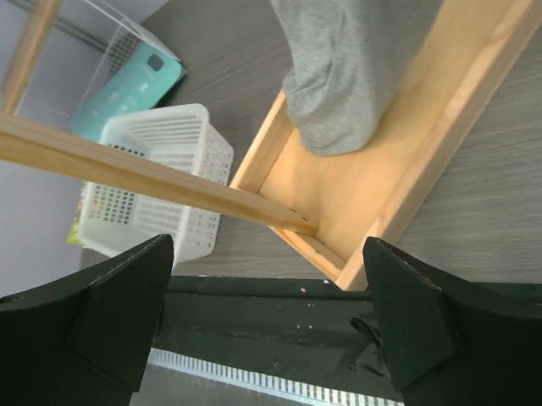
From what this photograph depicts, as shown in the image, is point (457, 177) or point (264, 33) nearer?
point (457, 177)

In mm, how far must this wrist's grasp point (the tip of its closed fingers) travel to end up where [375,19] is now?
194

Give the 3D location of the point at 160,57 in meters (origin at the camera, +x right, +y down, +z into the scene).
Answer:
(-0.269, -0.351, 0.793)

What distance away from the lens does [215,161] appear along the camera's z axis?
53.7 centimetres

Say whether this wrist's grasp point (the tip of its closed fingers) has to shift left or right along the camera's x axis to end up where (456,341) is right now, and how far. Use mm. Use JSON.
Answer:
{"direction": "right", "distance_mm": 45}

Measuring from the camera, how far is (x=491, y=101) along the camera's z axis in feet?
1.167

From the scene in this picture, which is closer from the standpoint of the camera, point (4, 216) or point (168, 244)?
point (168, 244)

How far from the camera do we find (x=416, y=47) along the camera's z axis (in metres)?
0.298

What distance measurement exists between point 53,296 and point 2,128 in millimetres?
163

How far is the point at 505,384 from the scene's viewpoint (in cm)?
6.3

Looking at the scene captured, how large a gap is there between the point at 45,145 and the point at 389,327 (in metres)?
0.214

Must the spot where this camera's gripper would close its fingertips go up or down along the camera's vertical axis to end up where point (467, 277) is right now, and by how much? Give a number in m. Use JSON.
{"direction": "down", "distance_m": 0.059}

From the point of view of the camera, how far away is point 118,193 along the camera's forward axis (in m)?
0.721

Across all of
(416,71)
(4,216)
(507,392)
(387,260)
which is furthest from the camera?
(4,216)

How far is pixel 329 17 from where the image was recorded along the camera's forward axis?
1.161 ft

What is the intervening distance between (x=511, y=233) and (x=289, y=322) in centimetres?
28.3

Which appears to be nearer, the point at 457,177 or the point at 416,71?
the point at 457,177

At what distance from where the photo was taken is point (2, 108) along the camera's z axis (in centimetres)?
67.2

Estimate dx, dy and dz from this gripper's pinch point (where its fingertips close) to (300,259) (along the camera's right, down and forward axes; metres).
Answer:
(0.042, 0.061, 0.315)

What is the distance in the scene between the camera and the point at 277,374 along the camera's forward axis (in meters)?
0.445

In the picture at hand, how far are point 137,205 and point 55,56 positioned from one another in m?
0.530

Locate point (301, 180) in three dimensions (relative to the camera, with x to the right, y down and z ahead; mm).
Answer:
(43, -32, 482)

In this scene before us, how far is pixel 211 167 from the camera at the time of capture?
0.528m

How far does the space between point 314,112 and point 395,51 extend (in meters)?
0.131

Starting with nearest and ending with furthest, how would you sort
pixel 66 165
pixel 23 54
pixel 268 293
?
pixel 66 165
pixel 268 293
pixel 23 54

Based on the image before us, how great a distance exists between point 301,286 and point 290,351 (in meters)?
0.086

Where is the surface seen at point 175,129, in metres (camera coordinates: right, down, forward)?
(-0.176, -0.132, 0.602)
